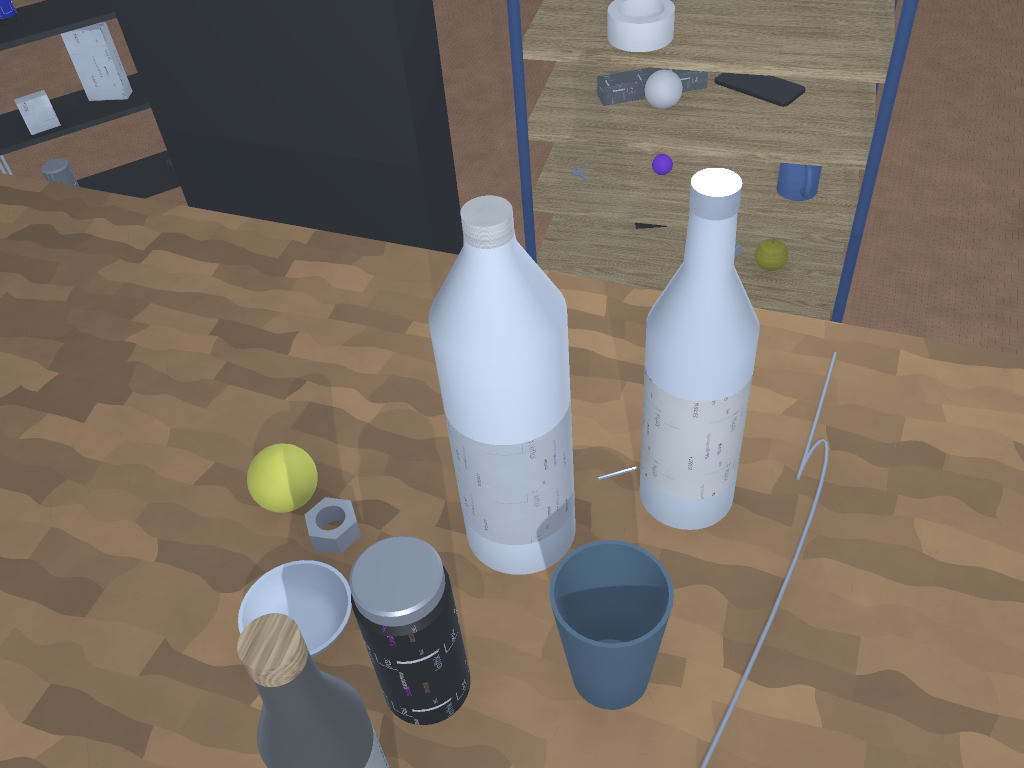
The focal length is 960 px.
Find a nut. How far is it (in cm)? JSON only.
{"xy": [328, 515], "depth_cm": 78.4}
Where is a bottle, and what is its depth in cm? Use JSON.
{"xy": [304, 703], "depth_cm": 47.7}
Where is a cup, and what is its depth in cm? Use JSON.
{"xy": [611, 611], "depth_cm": 67.3}
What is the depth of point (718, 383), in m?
0.641
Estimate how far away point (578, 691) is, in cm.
66.9
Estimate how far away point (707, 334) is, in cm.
61.9
